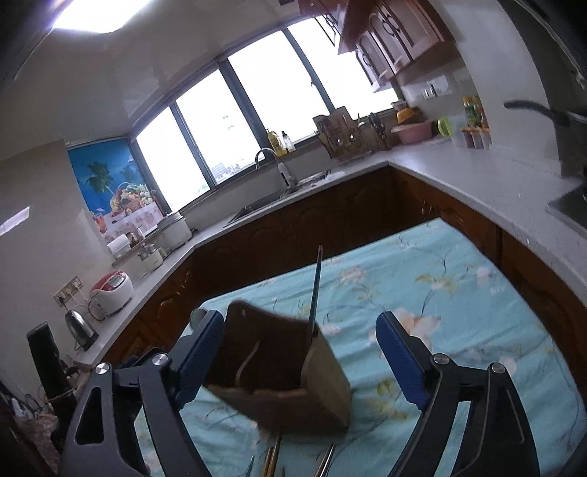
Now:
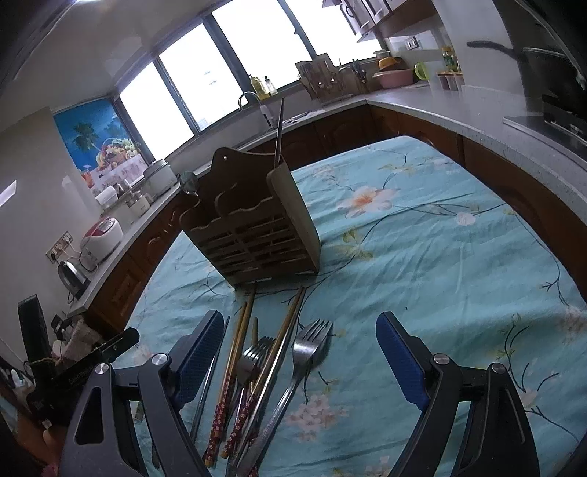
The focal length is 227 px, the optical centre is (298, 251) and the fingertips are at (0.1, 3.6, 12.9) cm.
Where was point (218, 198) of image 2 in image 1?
[241, 371]
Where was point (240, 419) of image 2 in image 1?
out of view
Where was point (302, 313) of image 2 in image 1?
[330, 472]
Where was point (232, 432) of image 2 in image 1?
out of view
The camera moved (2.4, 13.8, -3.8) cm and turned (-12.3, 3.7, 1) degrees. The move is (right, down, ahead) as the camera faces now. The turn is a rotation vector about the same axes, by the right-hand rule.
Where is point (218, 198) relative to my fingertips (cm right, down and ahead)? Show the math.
Match in image 1: (241, 371)
Lens distortion: too large to triangulate
Depth by eye ≈ 24.3 cm
Right of the camera ≈ -9.1 cm
Down from the camera ≈ -6.0 cm
Offset = (right, down, depth) - fingertips = (-9.1, -6.0, 24.3) - (0.1, 3.6, 12.9) = (-9.2, -9.6, 11.4) cm
Between the fingers? no
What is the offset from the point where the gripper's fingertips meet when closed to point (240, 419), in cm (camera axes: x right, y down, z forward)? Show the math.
Match in image 1: out of view, so can't triangulate
Depth by eye ≈ 16.1 cm
Right of the camera ≈ -5.3 cm
Down from the camera ≈ 15.6 cm
Offset = (right, down, depth) - fingertips = (-5.3, 15.6, 16.1) - (0.1, 3.6, 12.9) = (-5.4, 12.0, 3.2) cm
Between the fingers? no
